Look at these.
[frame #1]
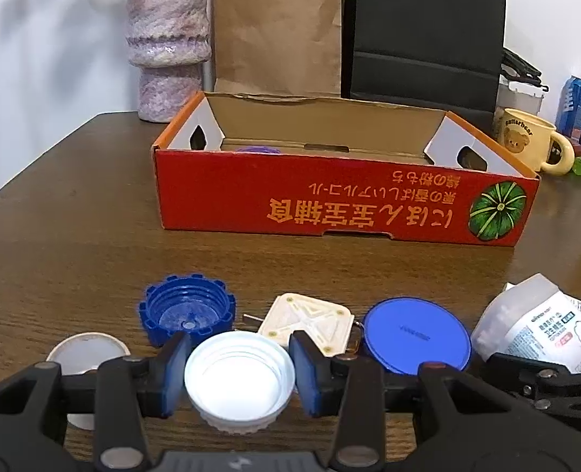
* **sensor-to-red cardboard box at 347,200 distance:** 0.31 m.
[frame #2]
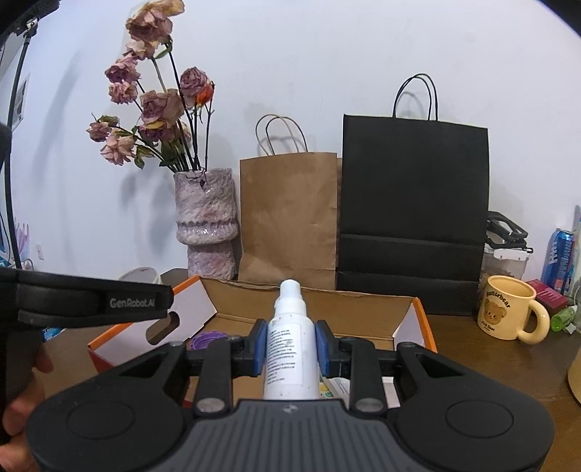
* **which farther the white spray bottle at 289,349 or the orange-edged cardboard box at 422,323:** The orange-edged cardboard box.
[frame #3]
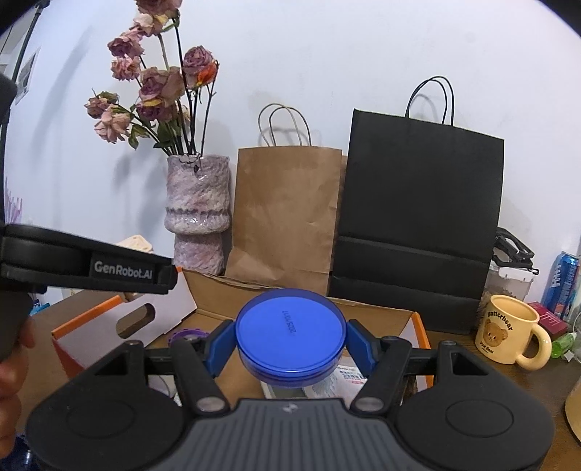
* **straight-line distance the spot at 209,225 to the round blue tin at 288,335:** 0.39 m.
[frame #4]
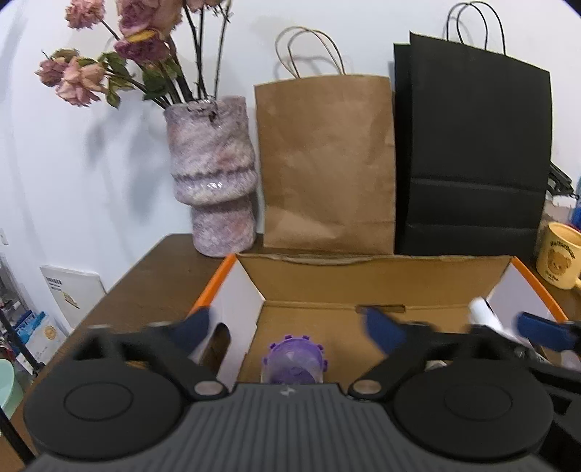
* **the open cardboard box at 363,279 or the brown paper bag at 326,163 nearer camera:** The open cardboard box.
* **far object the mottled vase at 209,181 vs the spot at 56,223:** The spot at 56,223.
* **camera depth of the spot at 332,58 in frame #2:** 0.44 m.
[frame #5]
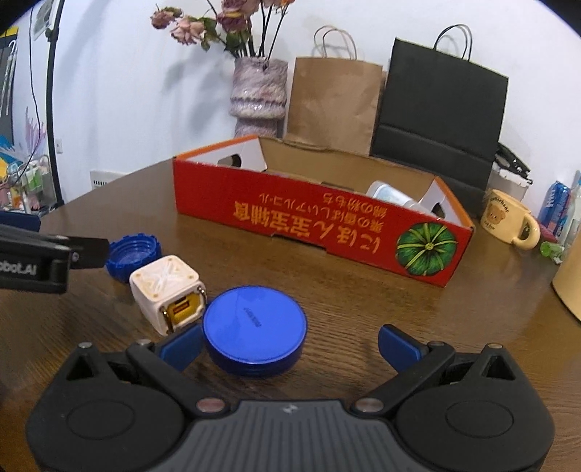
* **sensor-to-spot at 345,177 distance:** 0.45 m.
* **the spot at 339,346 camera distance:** 0.18 m.
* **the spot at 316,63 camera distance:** 0.49 m.
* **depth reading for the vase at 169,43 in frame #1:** 0.53 m.
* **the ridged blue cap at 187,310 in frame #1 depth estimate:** 0.23 m.
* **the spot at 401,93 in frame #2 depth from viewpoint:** 0.43 m.
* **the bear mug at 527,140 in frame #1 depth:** 0.54 m.
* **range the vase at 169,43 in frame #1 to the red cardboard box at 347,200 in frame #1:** 0.40 m.
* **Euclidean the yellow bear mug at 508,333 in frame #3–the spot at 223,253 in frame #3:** 0.56 m.
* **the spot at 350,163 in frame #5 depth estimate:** 0.43 m.
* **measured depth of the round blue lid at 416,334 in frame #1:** 0.22 m.
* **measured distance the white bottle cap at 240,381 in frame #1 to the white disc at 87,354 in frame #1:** 0.10 m.
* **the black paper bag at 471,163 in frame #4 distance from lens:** 0.30 m.
